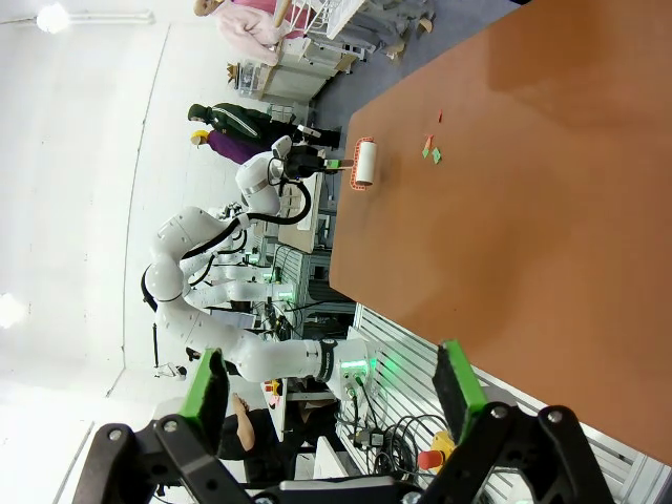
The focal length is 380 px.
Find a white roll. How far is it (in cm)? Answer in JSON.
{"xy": [368, 147], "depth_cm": 93.2}
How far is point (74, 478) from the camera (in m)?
2.149
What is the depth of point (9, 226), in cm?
347.5
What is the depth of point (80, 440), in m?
2.648
